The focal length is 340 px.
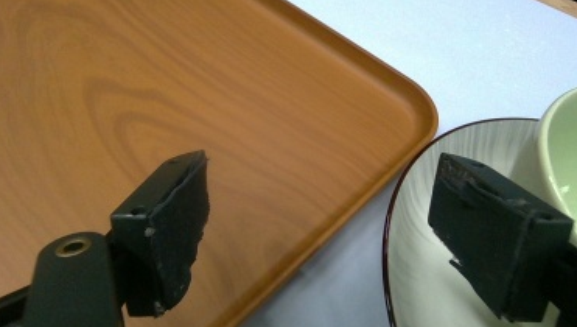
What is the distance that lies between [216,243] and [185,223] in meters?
0.065

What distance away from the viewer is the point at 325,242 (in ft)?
0.461

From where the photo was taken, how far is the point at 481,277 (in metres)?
0.077

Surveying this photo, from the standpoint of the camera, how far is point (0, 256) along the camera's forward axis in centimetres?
12.9

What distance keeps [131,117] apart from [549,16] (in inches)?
14.28

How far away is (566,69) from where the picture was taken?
25.5cm

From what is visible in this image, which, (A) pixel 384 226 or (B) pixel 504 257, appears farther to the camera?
(A) pixel 384 226

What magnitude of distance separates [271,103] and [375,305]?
118mm

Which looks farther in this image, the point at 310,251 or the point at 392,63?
the point at 392,63

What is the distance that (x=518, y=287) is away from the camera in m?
0.069

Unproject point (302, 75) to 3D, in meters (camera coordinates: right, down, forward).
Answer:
(0.009, -0.055, 0.212)

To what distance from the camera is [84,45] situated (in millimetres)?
206

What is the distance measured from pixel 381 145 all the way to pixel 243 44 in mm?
114

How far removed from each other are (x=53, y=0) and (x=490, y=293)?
0.296m

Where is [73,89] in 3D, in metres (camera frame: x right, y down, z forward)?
(-0.118, -0.041, 0.183)

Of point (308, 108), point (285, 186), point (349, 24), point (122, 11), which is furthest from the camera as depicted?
point (349, 24)

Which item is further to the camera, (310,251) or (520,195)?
(310,251)

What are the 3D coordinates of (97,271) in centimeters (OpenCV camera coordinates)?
(-3.3, 1.9, 5.8)

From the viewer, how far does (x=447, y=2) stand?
30.0 cm

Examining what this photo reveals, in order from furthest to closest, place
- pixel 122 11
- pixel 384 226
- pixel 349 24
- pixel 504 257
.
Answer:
pixel 349 24 > pixel 122 11 > pixel 384 226 > pixel 504 257

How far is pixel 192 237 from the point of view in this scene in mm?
84

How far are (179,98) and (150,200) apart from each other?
0.130 metres

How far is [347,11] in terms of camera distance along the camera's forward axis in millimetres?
271
